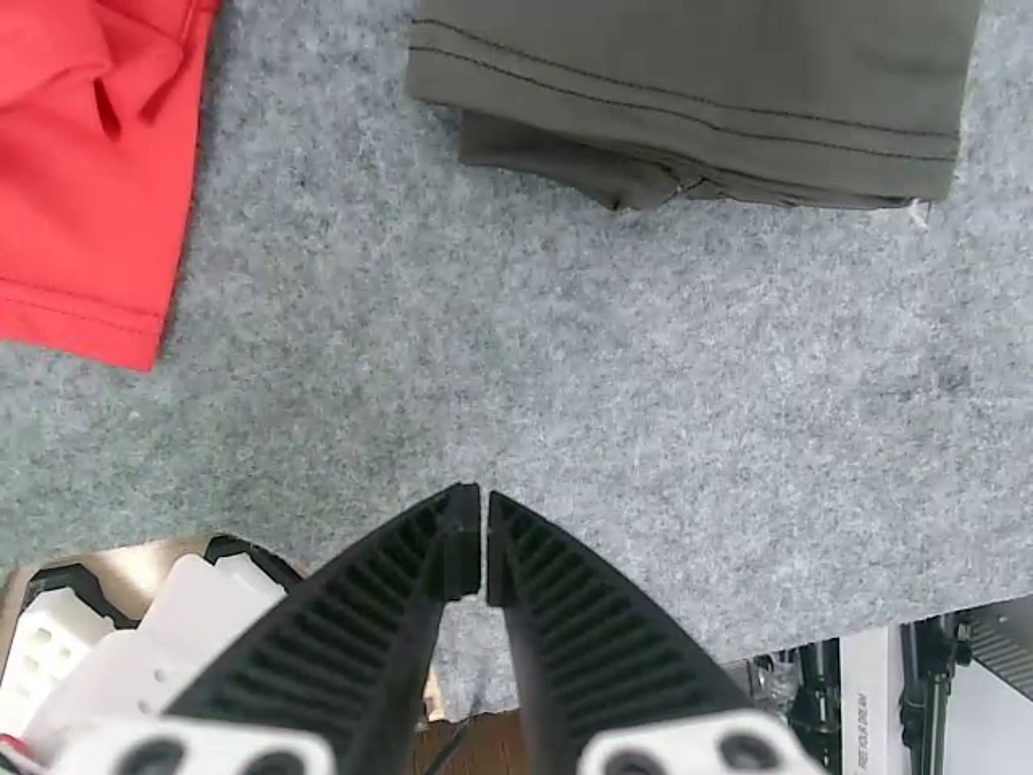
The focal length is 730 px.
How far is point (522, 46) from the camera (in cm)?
19.4
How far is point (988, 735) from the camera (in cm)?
99.9
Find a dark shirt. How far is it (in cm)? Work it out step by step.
Location: (696, 83)
Endpoints: (444, 105), (961, 105)
Span in the image = 961 − 444 = 517 px
True span ≈ 14.2 cm
Distance = focal length × true span ÷ span in the image = 730 × 14.2 ÷ 517 = 20.1 cm
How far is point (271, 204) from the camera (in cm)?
21.7
